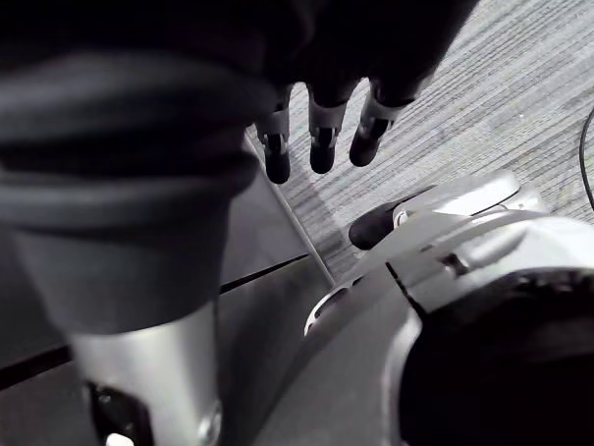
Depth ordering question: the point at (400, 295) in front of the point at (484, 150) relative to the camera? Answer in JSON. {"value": true}
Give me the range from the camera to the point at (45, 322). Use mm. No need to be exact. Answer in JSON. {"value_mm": 84}
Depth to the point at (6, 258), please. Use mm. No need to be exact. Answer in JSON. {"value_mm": 84}
